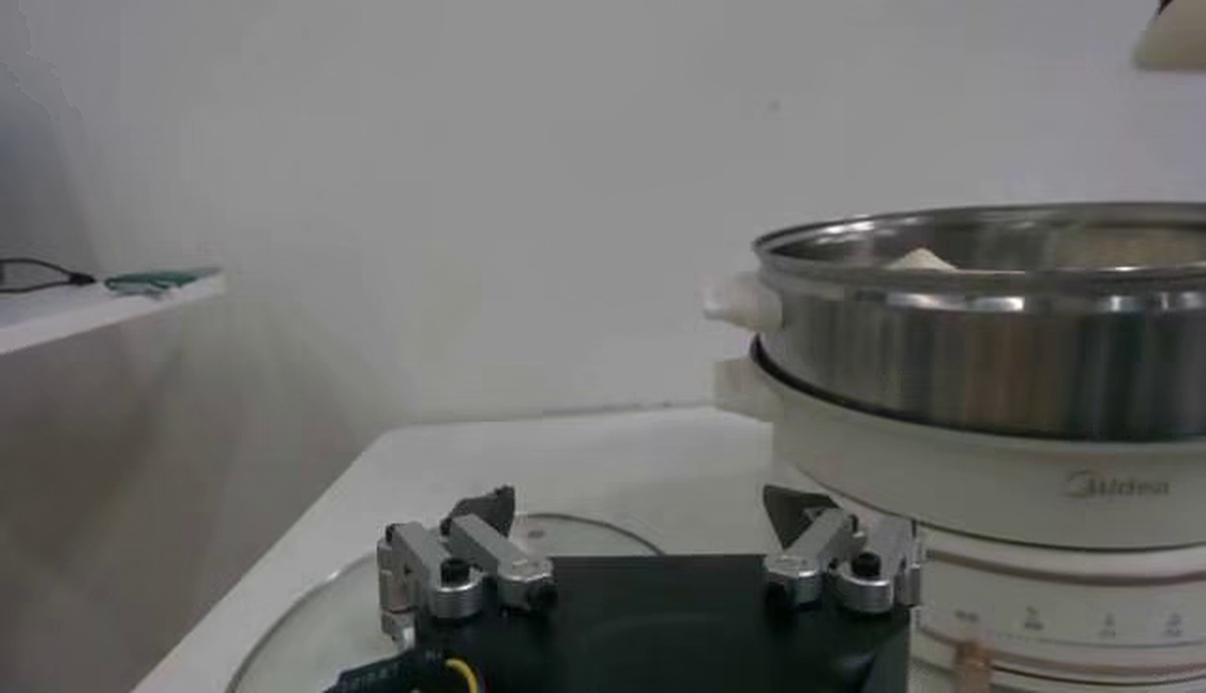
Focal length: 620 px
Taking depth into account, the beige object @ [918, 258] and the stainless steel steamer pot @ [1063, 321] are 8 in apart.
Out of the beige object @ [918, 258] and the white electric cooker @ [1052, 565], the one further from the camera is the beige object.
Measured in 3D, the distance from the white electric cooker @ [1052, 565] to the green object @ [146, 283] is 27 in.
